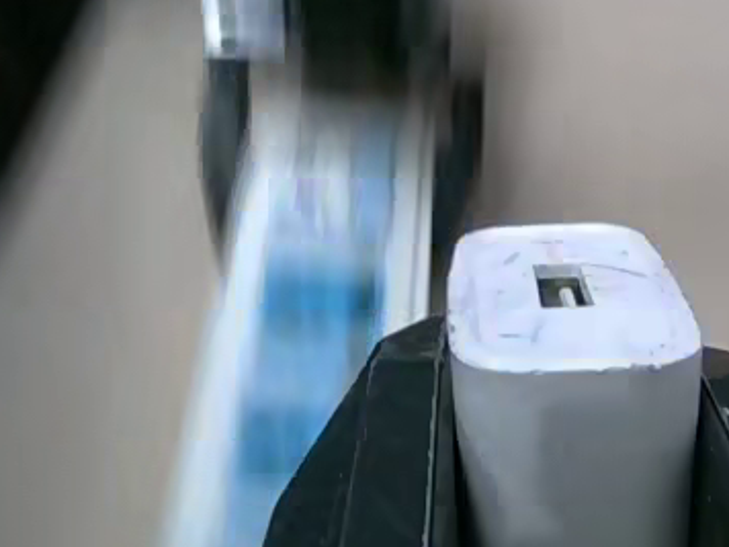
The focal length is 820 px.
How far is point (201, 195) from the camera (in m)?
0.260
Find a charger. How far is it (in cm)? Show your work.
Pixel: (568, 402)
Opposite edges: (465, 484), (689, 481)
Apparent span = sqrt((689 - 465)^2 + (484 - 481)^2) = 224 px
Physical span ≈ 2.0 cm
Depth = focal length * physical span / apparent span = 820 * 2.0 / 224 = 7.3 cm
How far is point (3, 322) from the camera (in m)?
0.228
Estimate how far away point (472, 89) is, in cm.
25.3
